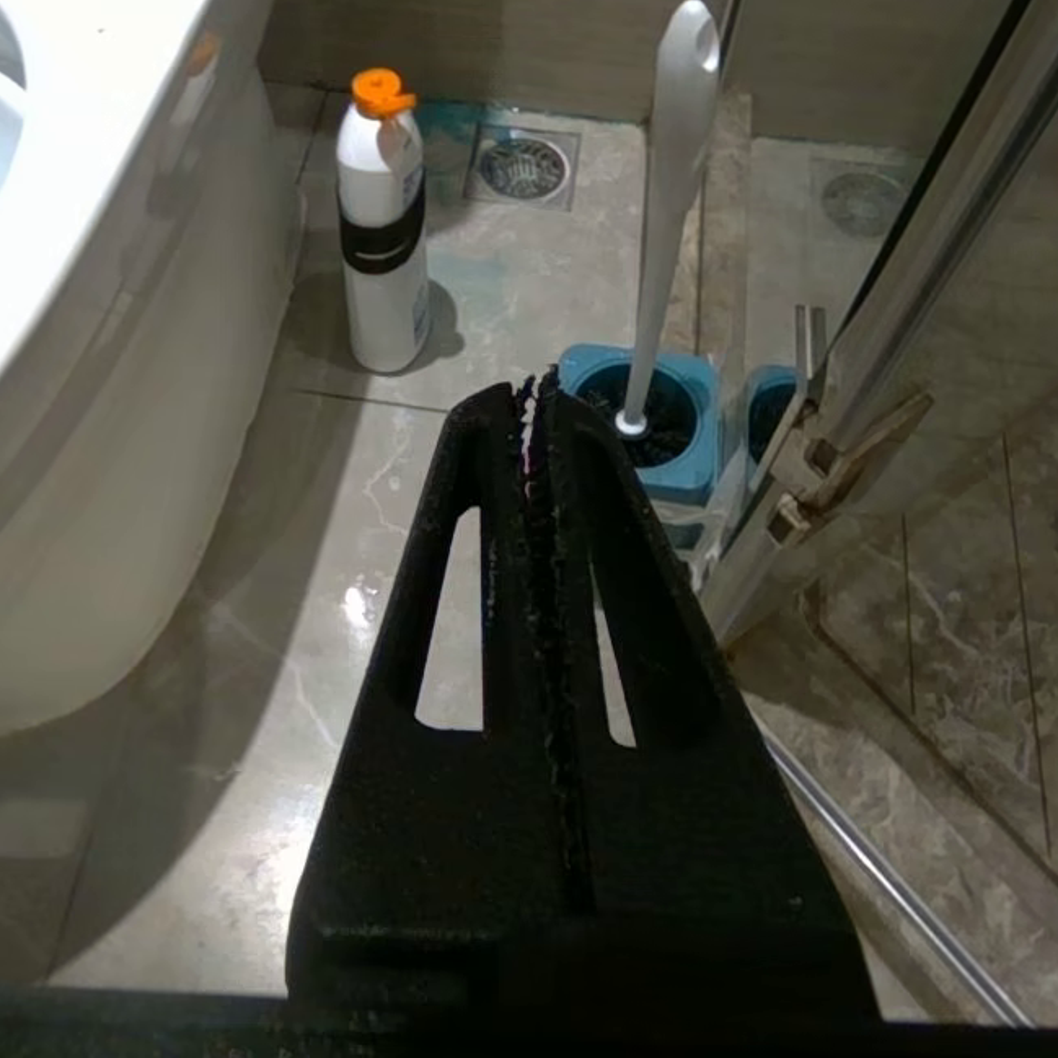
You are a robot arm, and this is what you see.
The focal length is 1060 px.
* **the white bottle at pixel <382, 171> breadth:** 57 mm
